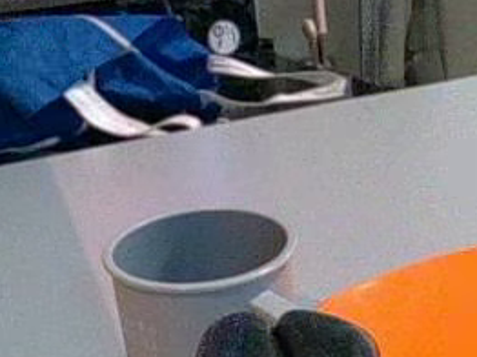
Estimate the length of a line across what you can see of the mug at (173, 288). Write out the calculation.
Physical size ~ 8.1 cm
Edge pixels: (126, 348), (237, 210)
Size in pixels = sqrt((237 - 126)**2 + (348 - 210)**2) = 177 px
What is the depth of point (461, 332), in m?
0.346
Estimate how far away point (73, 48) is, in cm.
79.2
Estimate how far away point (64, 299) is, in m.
0.444
